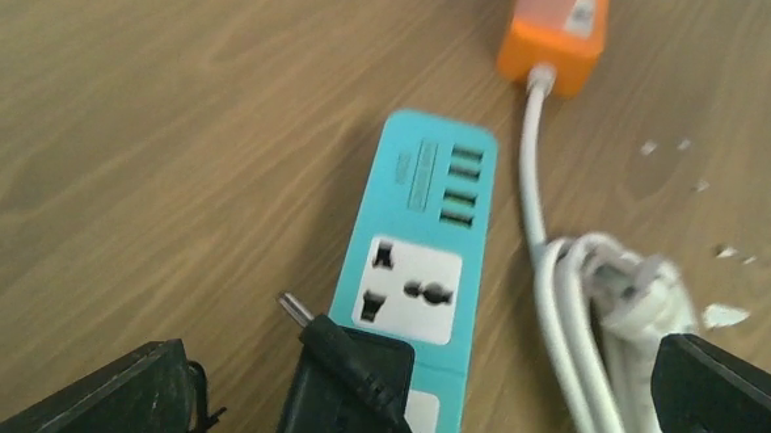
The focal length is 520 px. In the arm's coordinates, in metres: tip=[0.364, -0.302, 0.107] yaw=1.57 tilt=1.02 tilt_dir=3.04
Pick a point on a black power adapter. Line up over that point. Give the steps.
Black power adapter: pixel (342, 431)
Going straight down, the gripper lands at: (407, 392)
Offset right in the picture ≈ -0.013 m
Offset up in the picture ≈ -0.008 m
Picture right, in the arm's axes = (cos(yaw), sin(yaw)) = (cos(1.57), sin(1.57)) = (0.001, 1.000)
Picture up, in the arm's axes = (-sin(yaw), cos(yaw)) = (-1.000, 0.001)
Move = offset right * picture right + offset up * picture up = -0.013 * (0.001, 1.000) + (-0.008) * (-1.000, 0.001) = (0.008, -0.013) m
New position = tip + move = (0.364, -0.302) + (0.008, -0.013) = (0.372, -0.315) m
Distance to move = sqrt(0.008^2 + (-0.013)^2) = 0.015 m
Already lined up (within 0.02 m)? 0.015 < 0.02, so yes
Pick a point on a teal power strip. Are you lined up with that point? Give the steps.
Teal power strip: pixel (409, 282)
Going straight down, the gripper lands at: (407, 392)
Offset right in the picture ≈ 0.007 m
Offset up in the picture ≈ 0.046 m
Picture right, in the arm's axes = (cos(yaw), sin(yaw)) = (cos(1.57), sin(1.57)) = (0.001, 1.000)
Picture up, in the arm's axes = (-sin(yaw), cos(yaw)) = (-1.000, 0.001)
Move = offset right * picture right + offset up * picture up = 0.007 * (0.001, 1.000) + 0.046 * (-1.000, 0.001) = (-0.046, 0.007) m
New position = tip + move = (0.364, -0.302) + (-0.046, 0.007) = (0.318, -0.295) m
Distance to move = sqrt((-0.046)^2 + 0.007^2) = 0.047 m
Lined up (within 0.02 m)? 0.047 >= 0.02, so no
